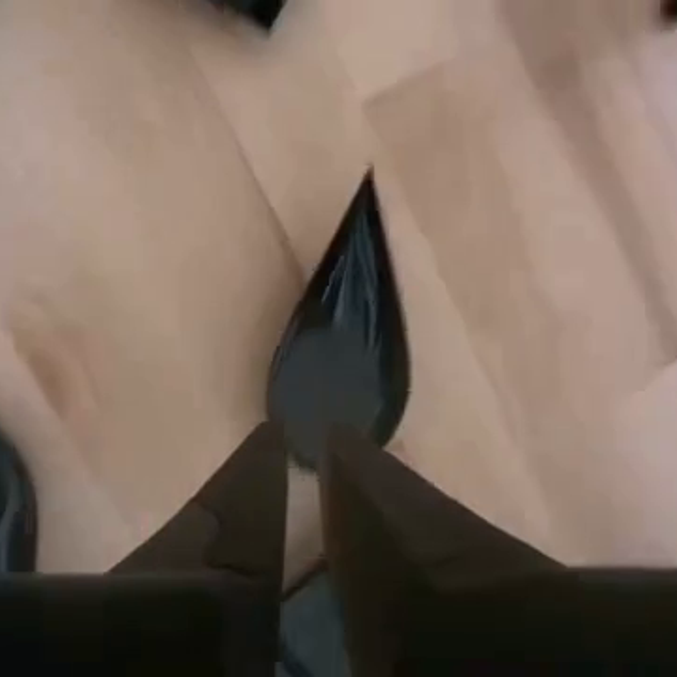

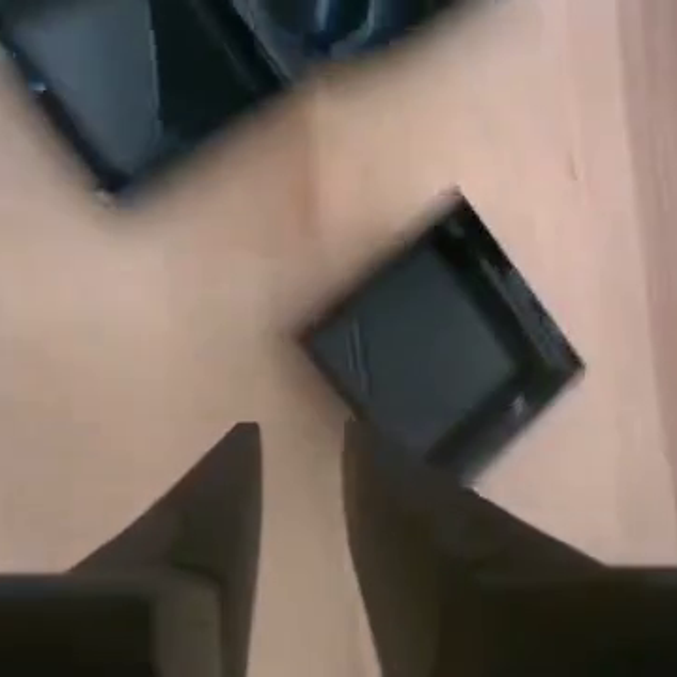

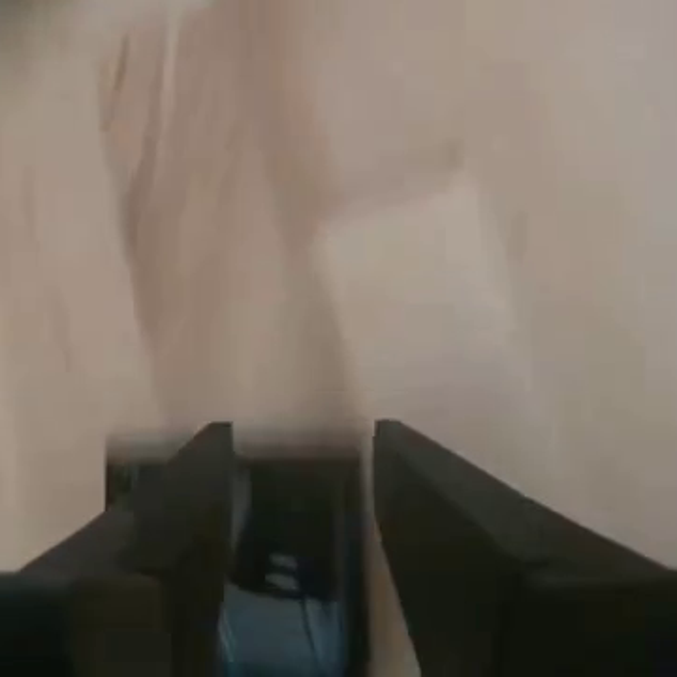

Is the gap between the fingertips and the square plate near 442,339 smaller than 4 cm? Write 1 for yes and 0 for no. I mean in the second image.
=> 0
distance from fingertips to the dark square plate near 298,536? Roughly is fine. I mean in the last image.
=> about 5 cm
